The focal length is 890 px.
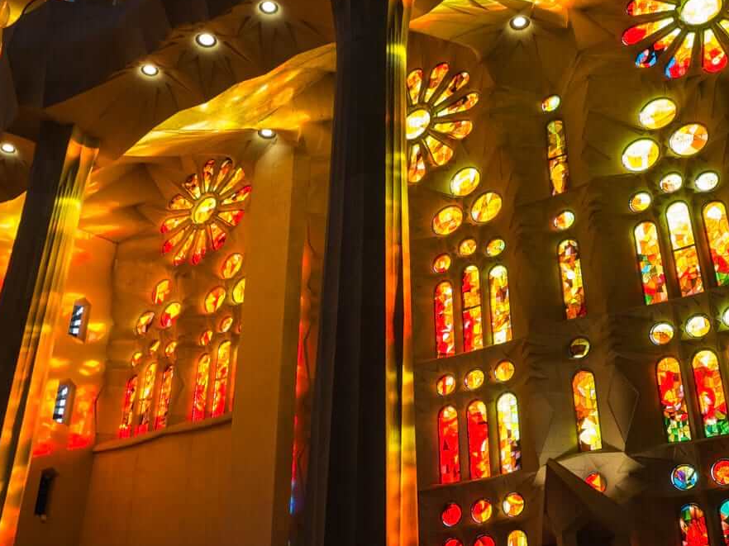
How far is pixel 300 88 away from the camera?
15.8 meters

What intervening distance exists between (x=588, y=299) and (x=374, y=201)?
230 inches

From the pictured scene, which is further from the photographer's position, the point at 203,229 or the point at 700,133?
the point at 203,229

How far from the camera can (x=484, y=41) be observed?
15.1 metres

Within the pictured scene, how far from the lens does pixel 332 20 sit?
10.8m

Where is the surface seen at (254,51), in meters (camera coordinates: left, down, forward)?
(1.42, -2.85, 11.46)

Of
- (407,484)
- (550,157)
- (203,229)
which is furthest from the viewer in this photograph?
(203,229)

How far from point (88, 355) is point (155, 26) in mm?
9502

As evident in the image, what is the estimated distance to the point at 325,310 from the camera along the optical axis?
27.3 ft

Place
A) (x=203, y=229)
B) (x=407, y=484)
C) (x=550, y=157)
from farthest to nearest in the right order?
(x=203, y=229)
(x=550, y=157)
(x=407, y=484)

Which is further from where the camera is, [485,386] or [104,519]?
[104,519]

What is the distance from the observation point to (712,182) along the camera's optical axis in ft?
42.8

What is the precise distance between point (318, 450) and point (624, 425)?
596 cm

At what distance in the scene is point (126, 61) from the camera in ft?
38.3

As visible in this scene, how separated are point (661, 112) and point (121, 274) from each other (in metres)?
12.0

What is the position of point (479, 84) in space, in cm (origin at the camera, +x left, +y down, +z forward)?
(-204, -333, 1572)

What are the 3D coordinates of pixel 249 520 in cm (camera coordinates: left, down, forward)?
(178, 382, 1378)

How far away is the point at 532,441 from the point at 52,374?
10065 millimetres

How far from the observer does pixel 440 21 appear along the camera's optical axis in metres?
14.3

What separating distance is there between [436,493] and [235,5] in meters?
7.70

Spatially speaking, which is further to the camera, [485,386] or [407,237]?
[485,386]

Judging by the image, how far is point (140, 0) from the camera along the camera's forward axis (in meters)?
11.4

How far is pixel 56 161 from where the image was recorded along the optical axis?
12429 mm
